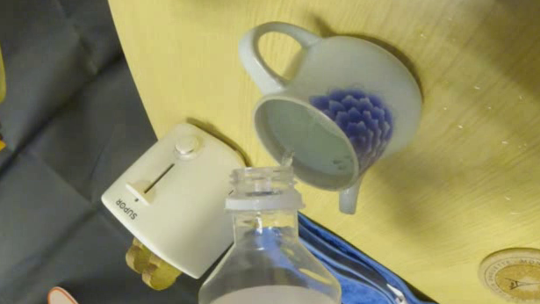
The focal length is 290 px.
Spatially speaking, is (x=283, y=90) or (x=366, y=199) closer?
(x=283, y=90)

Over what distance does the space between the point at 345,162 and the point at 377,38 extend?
83 millimetres

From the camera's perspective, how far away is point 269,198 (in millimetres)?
103

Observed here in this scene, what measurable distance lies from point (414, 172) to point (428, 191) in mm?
21

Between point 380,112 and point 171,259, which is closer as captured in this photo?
point 380,112

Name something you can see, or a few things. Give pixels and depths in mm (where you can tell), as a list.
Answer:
- folded blue cloth (372, 289): 302 mm
- round coaster (525, 276)
- white toaster (175, 197): 284 mm
- wooden table (493, 86)
- white teapot (335, 118): 109 mm

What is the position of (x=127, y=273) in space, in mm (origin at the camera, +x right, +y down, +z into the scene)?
(-258, 234, 408)

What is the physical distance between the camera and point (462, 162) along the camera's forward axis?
0.150 m

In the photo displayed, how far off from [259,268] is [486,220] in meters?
0.178

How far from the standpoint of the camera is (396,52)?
0.445 ft

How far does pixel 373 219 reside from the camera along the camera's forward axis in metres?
0.257

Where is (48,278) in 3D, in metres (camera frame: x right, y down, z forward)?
(-0.428, 0.244, 0.356)

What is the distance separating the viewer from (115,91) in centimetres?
50.5

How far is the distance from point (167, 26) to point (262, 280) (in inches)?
10.54

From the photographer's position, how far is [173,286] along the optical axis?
40.8 cm

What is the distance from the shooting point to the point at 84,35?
1.364 feet

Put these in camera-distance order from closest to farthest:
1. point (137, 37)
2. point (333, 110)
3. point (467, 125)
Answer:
point (333, 110) → point (467, 125) → point (137, 37)

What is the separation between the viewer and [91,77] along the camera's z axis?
1.492 feet
